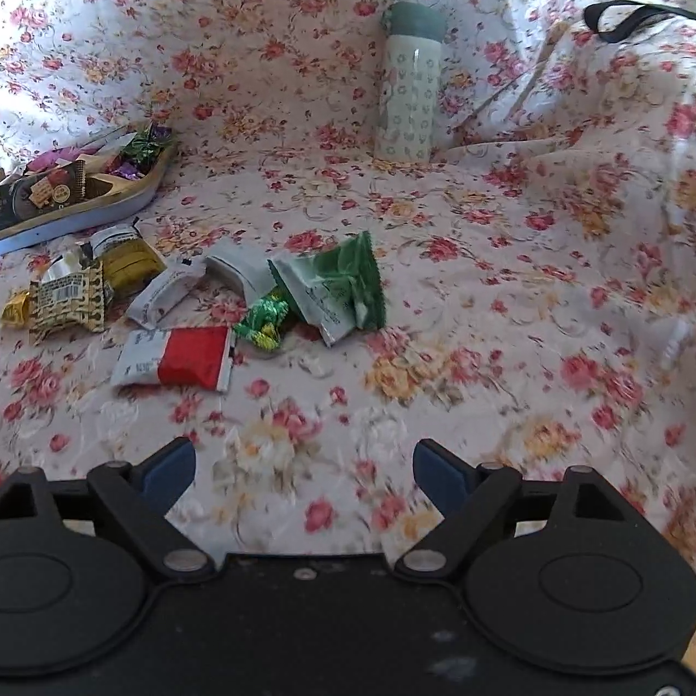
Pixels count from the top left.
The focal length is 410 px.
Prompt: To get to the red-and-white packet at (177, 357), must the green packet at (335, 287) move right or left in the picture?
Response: left

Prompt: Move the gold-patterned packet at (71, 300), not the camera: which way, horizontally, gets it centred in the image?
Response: right

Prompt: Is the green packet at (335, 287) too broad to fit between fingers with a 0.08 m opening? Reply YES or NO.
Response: NO

